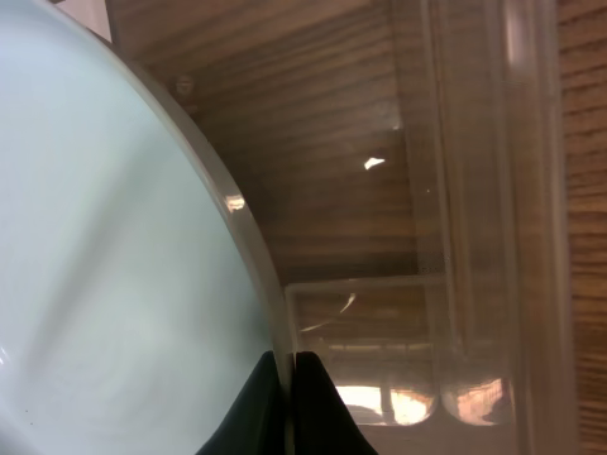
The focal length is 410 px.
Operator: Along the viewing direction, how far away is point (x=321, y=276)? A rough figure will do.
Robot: The depth is 212 mm.
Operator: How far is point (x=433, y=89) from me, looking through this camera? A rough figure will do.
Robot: That's 186 mm.
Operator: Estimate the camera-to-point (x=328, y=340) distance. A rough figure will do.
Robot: 217 mm, roughly.
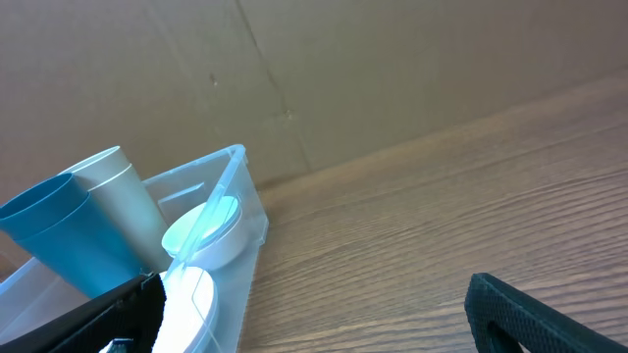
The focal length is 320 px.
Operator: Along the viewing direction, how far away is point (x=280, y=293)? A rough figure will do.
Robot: The depth is 377 mm.
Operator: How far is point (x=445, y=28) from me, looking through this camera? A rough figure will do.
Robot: That's 518 mm.
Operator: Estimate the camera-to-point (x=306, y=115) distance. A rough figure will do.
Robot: 597 mm, roughly.
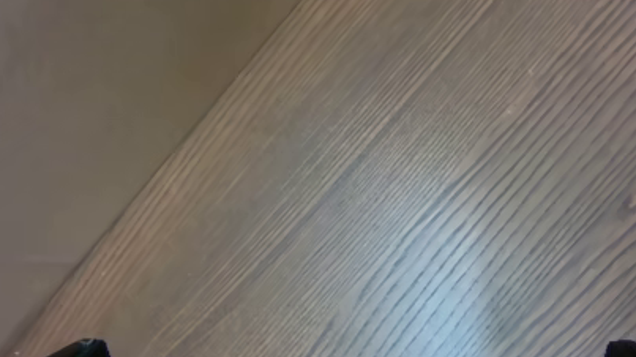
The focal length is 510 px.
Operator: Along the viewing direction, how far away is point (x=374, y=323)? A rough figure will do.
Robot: The depth is 459 mm.
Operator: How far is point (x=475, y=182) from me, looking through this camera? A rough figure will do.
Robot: That's 453 mm.
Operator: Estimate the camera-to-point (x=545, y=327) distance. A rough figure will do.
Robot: 408 mm, roughly.
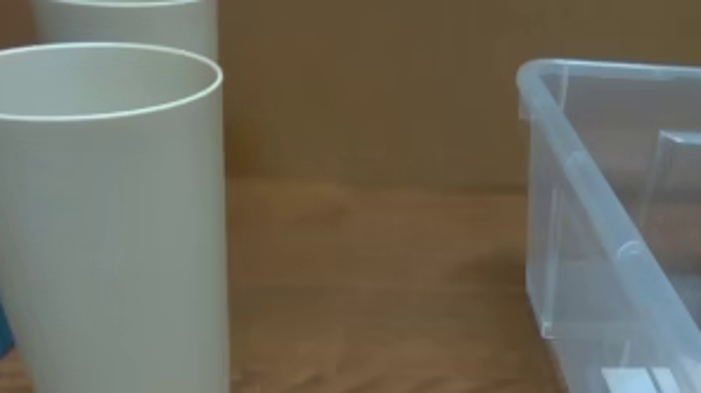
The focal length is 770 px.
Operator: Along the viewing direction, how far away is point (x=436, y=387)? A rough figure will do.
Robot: The depth is 386 mm.
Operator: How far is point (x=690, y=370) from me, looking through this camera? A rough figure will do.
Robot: That's 183 mm.
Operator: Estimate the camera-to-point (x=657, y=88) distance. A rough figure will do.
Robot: 435 mm, roughly.
